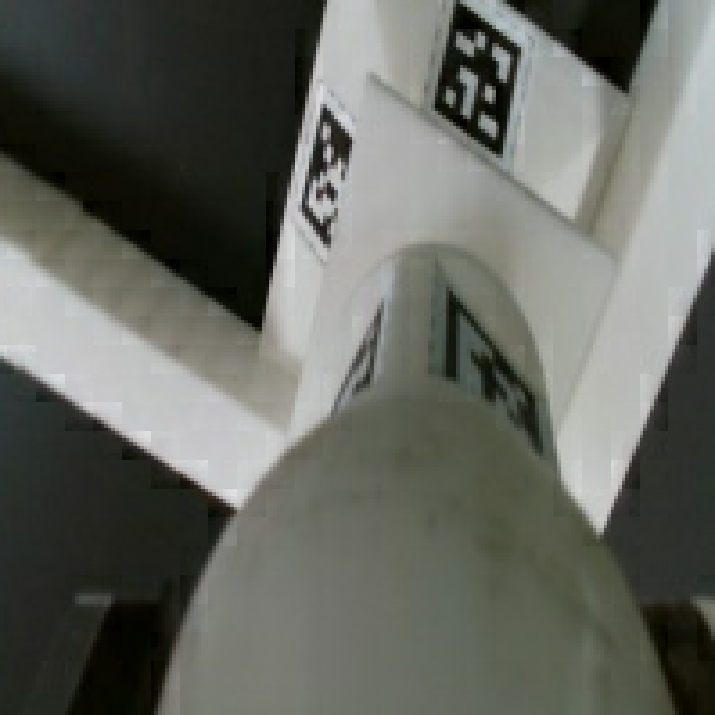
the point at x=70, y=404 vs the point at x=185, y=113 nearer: The point at x=185, y=113.
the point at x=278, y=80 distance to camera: 7 inches.
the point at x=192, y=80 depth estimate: 7 inches.
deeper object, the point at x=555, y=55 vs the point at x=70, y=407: The point at x=70, y=407.
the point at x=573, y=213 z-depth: 6 inches.
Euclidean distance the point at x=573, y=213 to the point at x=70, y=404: 7 inches.
